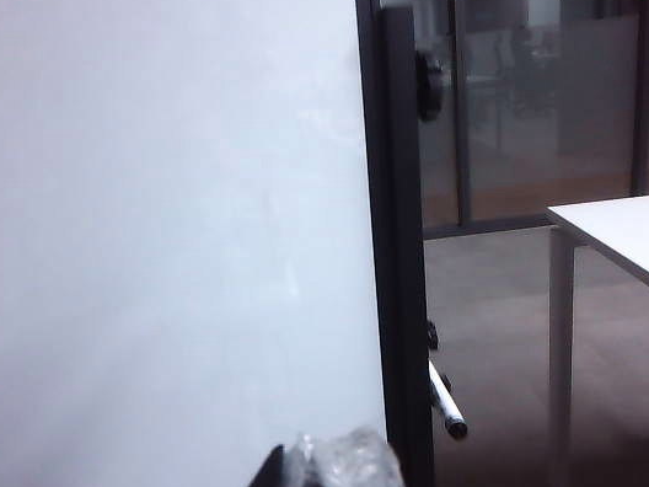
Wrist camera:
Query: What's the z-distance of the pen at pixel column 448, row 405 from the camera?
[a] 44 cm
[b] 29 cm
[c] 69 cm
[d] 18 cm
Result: a
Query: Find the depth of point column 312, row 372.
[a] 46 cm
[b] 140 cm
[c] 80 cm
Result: a
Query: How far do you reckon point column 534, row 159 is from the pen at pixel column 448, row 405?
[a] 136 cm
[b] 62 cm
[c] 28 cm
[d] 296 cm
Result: d
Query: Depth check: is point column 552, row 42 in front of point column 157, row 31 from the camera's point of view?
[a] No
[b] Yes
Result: a
